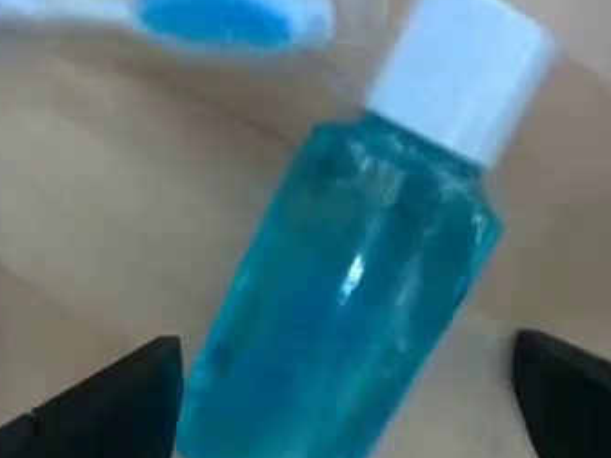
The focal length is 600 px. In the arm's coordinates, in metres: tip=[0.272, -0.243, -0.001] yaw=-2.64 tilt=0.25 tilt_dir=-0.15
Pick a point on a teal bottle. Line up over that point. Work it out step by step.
Teal bottle: pixel (351, 306)
Where the gripper would land: (361, 364)
Gap right in the picture ~ -0.002 m
Gap up in the picture ~ 0.013 m
Picture right, in the arm's axes = (cos(yaw), sin(yaw)) = (cos(-2.64), sin(-2.64)) = (-0.877, -0.481)
Picture up, in the arm's axes = (-sin(yaw), cos(yaw)) = (0.481, -0.877)
Move = gap right * picture right + gap up * picture up = -0.002 * (-0.877, -0.481) + 0.013 * (0.481, -0.877) = (0.008, -0.010) m
Goal = tip + move = (0.272, -0.243) + (0.008, -0.010) = (0.280, -0.253) m
Distance to move = sqrt(0.008**2 + (-0.010)**2) = 0.013 m
Lined up already (within 0.02 m)? 0.013 < 0.02, so yes
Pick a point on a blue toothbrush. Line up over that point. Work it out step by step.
Blue toothbrush: pixel (17, 0)
Where the gripper would land: (361, 364)
Gap right in the picture ~ -0.069 m
Gap up in the picture ~ 0.066 m
Picture right, in the arm's axes = (cos(yaw), sin(yaw)) = (cos(-2.64), sin(-2.64)) = (-0.877, -0.481)
Picture up, in the arm's axes = (-sin(yaw), cos(yaw)) = (0.481, -0.877)
Move = gap right * picture right + gap up * picture up = -0.069 * (-0.877, -0.481) + 0.066 * (0.481, -0.877) = (0.092, -0.025) m
Goal = tip + move = (0.272, -0.243) + (0.092, -0.025) = (0.364, -0.268) m
Distance to move = sqrt(0.092**2 + (-0.025)**2) = 0.095 m
Lined up already (within 0.02 m)? 0.095 >= 0.02, so no
